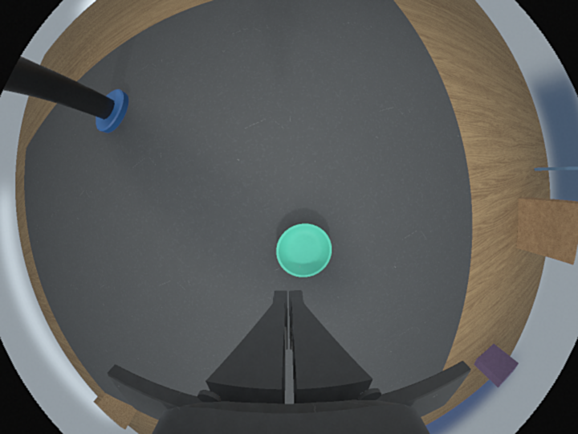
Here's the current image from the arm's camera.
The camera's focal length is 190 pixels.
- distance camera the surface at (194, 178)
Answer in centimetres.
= 26.0
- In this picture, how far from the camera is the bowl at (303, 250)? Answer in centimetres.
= 27.2
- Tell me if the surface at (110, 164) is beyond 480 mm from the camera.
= No
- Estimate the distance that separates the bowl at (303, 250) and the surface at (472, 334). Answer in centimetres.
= 243.2
